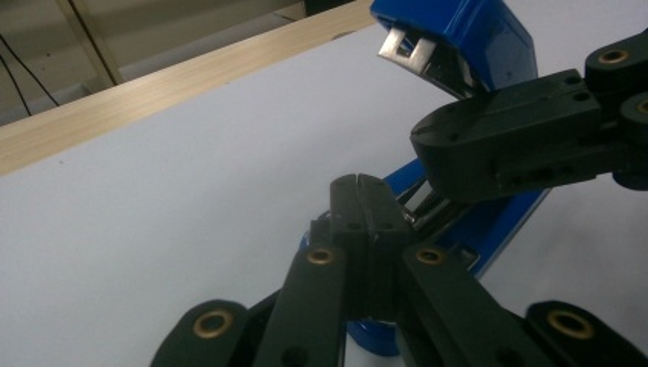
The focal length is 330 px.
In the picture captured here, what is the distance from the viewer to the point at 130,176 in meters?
0.174

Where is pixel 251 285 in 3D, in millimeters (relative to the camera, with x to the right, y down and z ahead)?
(-29, 40, 130)

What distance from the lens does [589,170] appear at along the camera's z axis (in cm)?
7.2

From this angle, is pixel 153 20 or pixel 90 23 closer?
pixel 90 23

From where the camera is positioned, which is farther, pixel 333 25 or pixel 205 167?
pixel 333 25

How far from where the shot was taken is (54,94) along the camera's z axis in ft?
3.464

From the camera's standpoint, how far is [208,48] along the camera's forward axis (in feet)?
4.457

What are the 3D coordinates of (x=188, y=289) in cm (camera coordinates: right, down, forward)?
(-5.3, 4.1, 12.9)

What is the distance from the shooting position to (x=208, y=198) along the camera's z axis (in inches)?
6.37

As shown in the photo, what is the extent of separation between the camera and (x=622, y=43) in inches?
3.01

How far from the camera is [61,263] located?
0.139m

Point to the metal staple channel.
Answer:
(410,49)

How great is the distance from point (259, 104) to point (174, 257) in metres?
0.115

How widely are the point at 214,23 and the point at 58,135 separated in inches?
50.04

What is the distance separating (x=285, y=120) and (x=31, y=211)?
0.136 meters

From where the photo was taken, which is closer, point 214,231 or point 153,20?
point 214,231

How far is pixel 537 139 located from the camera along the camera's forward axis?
0.240 ft

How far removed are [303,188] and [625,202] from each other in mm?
151
